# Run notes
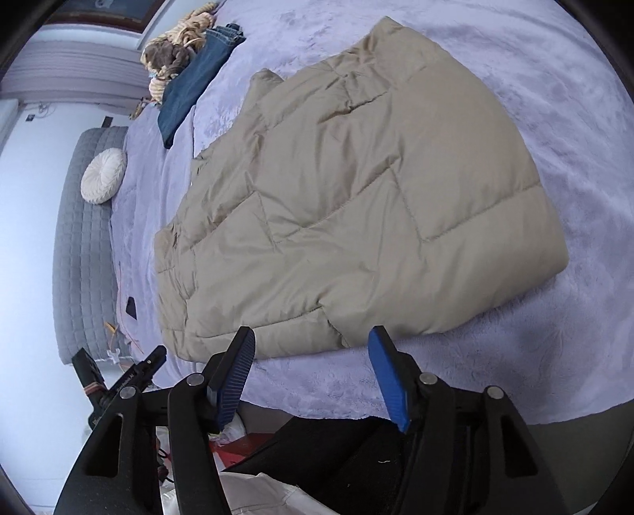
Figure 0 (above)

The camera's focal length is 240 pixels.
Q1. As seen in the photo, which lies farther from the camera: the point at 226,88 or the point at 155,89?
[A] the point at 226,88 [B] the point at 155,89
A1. [B]

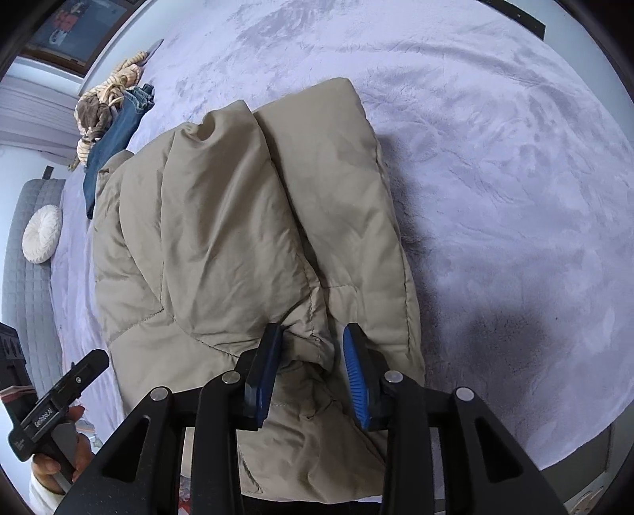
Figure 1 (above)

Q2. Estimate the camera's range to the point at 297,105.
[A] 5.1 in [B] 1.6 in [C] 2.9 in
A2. [A]

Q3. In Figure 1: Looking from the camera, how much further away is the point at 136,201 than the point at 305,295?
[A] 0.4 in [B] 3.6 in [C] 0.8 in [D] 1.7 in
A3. [C]

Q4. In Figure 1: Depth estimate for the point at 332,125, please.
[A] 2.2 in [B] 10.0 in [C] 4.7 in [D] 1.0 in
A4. [C]

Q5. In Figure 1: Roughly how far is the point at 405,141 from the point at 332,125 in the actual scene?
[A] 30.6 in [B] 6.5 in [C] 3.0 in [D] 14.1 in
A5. [C]

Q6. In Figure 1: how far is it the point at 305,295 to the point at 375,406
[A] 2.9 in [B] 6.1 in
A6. [A]

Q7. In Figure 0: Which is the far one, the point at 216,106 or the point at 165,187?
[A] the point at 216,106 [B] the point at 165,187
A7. [B]

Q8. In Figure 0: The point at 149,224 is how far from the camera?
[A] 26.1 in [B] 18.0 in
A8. [A]

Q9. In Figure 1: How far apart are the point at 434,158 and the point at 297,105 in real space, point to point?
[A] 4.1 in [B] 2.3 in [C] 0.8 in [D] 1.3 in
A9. [A]

